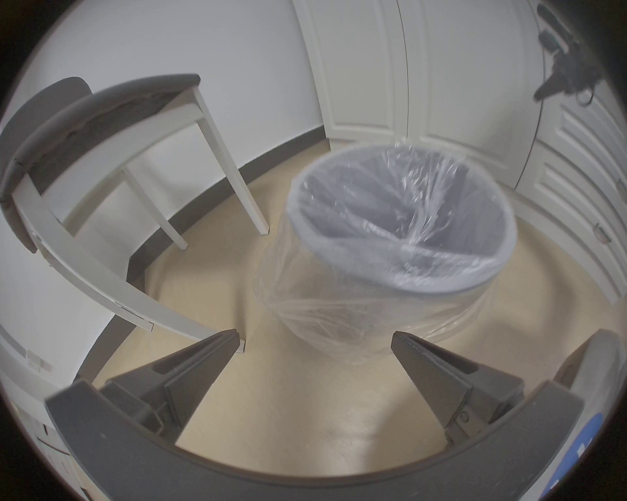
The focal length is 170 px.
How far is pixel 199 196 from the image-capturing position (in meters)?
0.64

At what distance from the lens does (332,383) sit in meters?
0.24

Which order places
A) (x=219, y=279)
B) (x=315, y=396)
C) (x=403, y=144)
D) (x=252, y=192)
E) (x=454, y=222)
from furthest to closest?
(x=252, y=192)
(x=219, y=279)
(x=315, y=396)
(x=403, y=144)
(x=454, y=222)

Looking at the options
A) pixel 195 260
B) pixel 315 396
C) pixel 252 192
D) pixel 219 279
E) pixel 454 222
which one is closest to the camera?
pixel 454 222

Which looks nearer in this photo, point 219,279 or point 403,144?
point 403,144

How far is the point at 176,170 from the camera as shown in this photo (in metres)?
0.52

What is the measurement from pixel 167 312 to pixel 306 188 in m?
0.23

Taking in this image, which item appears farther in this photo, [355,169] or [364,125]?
[364,125]

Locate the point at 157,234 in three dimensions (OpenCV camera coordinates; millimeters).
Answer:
(-670, -73, 565)

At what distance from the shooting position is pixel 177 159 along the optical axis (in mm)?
502

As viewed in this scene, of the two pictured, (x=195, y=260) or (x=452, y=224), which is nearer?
(x=452, y=224)

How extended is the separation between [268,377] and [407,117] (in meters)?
0.81

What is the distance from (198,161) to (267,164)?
34.7cm

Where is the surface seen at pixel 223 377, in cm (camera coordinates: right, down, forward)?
(-18.7, 26.5, 27.4)

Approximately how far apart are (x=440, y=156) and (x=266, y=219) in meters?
0.51

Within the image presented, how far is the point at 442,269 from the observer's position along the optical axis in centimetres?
9.3

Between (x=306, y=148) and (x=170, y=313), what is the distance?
3.376 feet

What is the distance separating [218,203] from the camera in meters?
0.72

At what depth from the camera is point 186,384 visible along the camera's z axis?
1.76 inches

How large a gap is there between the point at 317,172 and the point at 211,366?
0.21 meters

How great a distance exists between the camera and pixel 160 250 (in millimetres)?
594

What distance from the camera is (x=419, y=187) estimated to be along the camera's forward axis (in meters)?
0.21

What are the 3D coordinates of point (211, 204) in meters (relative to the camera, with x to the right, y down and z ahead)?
(-0.472, -0.216, 0.695)
